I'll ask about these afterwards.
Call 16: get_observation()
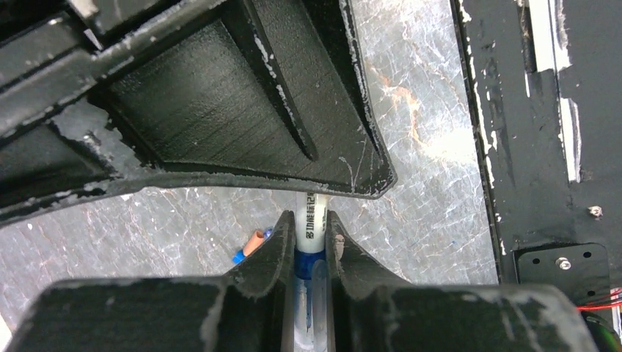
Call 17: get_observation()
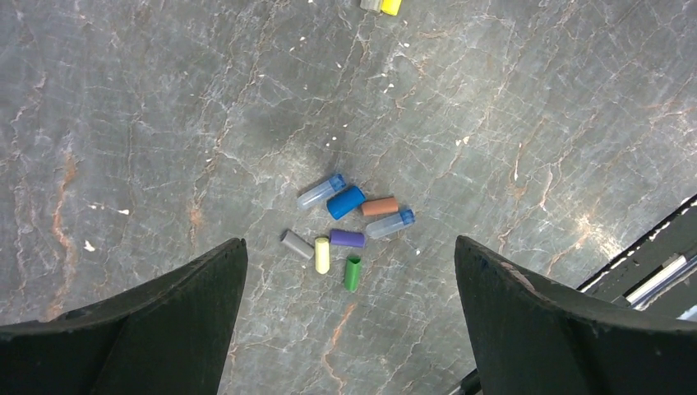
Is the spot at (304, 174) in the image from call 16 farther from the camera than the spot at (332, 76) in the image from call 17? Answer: No
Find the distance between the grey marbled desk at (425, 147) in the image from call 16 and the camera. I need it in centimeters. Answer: About 28.9 cm
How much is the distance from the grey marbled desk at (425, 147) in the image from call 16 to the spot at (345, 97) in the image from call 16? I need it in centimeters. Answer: About 21.6 cm
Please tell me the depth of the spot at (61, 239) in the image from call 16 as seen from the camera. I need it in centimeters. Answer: About 41.5 cm
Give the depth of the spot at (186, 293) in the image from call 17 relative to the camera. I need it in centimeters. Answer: About 9.4 cm
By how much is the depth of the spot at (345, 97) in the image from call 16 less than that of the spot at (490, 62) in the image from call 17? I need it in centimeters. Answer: 18.5 cm
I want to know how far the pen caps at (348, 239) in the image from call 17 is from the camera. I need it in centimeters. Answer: About 31.1 cm
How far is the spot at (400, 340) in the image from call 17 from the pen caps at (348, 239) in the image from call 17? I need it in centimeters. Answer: About 13.7 cm
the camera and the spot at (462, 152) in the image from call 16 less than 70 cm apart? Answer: Yes
